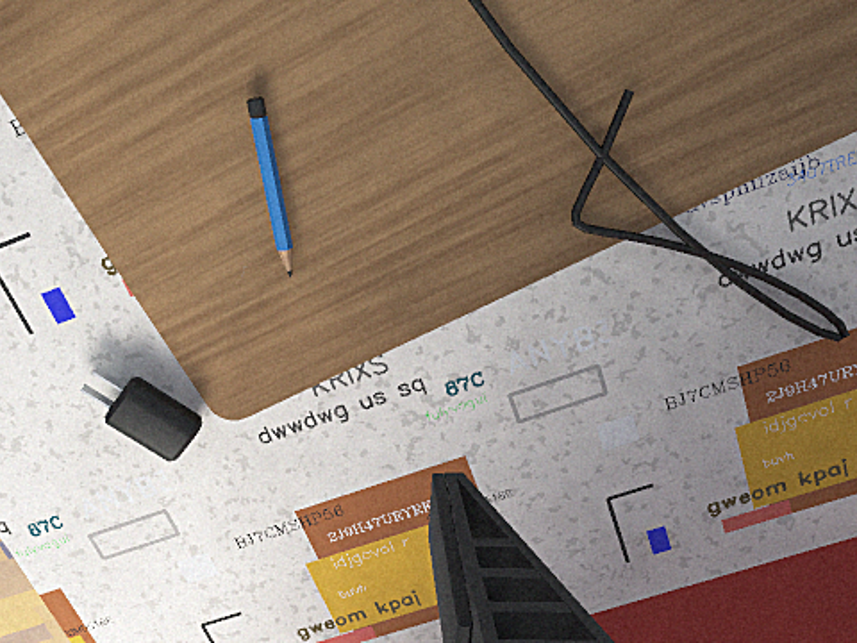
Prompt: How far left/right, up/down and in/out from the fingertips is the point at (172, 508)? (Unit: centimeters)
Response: Go 7.5 centimeters left, 19.2 centimeters down and 26.6 centimeters forward.

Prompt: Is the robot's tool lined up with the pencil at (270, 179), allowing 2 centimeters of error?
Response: yep

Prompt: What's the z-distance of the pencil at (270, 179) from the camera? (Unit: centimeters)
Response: Around 38.4 centimeters.

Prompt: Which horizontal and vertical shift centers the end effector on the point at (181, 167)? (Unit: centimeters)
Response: Translate 5.3 centimeters left and 0.7 centimeters up.

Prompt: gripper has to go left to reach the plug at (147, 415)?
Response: yep

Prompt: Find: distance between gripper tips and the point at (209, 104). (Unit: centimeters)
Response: The fingertips are 27.2 centimeters from the point at (209, 104).

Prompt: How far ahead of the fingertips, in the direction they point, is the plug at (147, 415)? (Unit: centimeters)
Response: Something like 24.8 centimeters.

